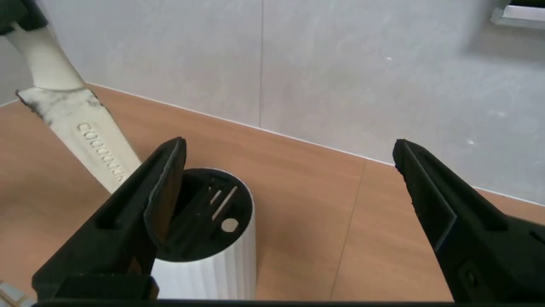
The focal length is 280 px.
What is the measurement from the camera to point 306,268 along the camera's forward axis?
1.555 feet

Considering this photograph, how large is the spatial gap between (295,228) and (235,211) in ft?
0.815

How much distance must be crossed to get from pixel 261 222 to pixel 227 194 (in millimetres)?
225

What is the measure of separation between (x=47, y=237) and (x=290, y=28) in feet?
2.088

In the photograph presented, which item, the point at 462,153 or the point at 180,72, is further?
the point at 180,72

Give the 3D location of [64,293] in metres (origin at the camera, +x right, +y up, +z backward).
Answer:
(-0.045, -0.030, -0.060)

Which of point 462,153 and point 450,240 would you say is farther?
point 462,153

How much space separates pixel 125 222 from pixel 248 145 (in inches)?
26.70

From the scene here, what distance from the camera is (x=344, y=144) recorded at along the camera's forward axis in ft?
2.330

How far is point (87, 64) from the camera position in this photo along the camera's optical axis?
97.2cm

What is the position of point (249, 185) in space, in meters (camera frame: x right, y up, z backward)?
(-0.051, -0.074, -0.634)

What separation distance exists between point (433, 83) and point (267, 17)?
0.372 metres

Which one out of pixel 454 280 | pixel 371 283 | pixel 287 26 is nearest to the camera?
pixel 454 280

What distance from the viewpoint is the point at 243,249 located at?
317 mm

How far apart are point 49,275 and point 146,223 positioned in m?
0.026

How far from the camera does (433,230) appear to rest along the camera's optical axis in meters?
0.092

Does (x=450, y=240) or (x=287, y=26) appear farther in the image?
(x=287, y=26)

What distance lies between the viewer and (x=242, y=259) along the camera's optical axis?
0.322 m

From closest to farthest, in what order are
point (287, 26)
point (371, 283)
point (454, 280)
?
1. point (454, 280)
2. point (371, 283)
3. point (287, 26)

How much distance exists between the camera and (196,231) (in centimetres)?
29.8

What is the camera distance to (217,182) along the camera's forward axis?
356 millimetres

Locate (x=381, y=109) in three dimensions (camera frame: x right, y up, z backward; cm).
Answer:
(24.4, 9.6, -62.1)

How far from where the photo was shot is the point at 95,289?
0.061m
